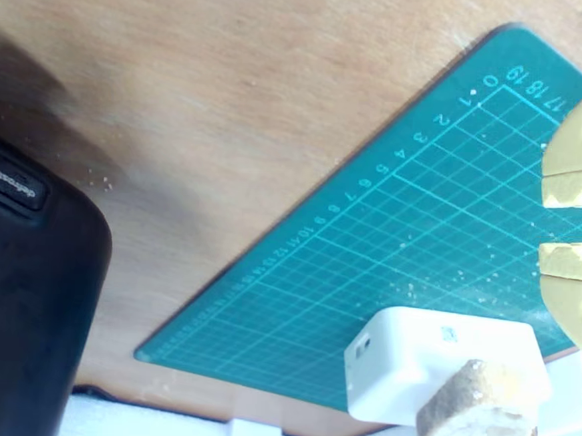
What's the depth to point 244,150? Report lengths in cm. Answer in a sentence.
Looking through the camera, point 244,150 is about 28.1 cm away.

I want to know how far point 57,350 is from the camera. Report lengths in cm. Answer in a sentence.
Measured from the camera, point 57,350 is 21.9 cm away.

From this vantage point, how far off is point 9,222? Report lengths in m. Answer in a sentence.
The depth of point 9,222 is 0.217 m.

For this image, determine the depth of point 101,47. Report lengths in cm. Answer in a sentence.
The z-distance from the camera to point 101,47 is 23.2 cm.

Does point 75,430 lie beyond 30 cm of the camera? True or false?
True.

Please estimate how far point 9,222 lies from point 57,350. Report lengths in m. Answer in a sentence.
Measured in 3D, the distance from point 9,222 to point 57,350 is 0.061 m.

